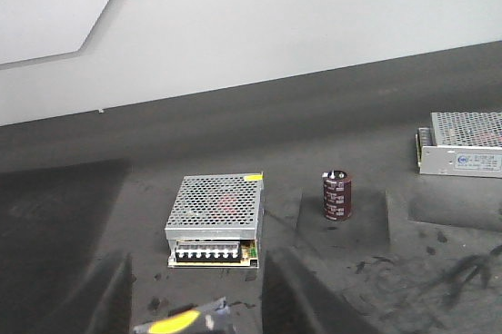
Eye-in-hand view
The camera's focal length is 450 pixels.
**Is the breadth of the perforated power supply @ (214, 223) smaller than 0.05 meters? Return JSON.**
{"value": false}

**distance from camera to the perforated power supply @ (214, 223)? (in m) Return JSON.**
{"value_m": 0.469}

